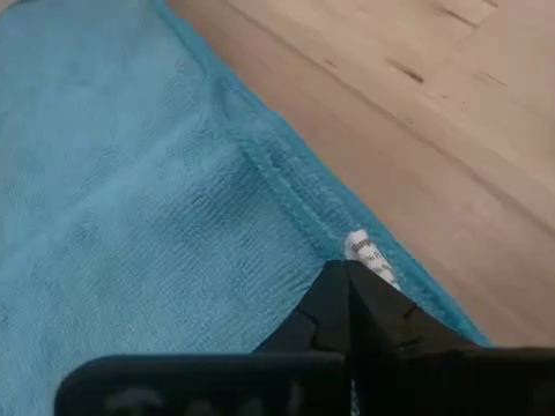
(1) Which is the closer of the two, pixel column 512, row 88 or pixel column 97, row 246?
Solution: pixel column 512, row 88
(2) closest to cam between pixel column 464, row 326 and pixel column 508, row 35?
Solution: pixel column 464, row 326
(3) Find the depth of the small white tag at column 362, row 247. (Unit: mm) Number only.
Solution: 111
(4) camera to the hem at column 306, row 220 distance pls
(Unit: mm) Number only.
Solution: 123
